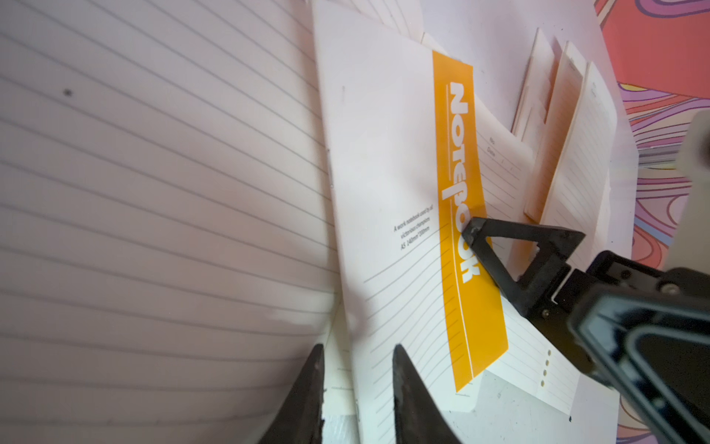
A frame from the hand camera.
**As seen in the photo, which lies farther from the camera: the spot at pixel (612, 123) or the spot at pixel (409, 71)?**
The spot at pixel (612, 123).

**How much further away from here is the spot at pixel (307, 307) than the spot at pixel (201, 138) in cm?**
~2.5 cm.

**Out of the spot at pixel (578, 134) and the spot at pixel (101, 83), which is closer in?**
The spot at pixel (101, 83).

